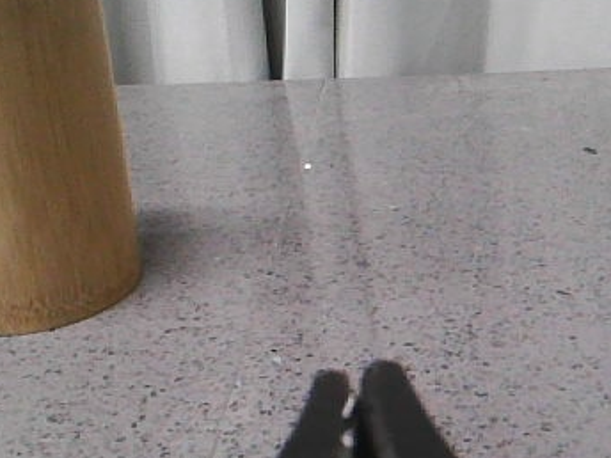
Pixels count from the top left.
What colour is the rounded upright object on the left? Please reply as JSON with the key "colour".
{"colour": "brown"}
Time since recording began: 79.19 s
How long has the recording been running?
79.19 seconds
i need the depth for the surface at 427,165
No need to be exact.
Roughly 49 cm.
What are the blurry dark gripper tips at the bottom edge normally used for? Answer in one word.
Grasping
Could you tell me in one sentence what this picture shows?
A brown cylindrical object stands at the left of a speckled, stone-like surface, with pale upright panels or folds behind it and the blurry dark tips of a gripper at the bottom.
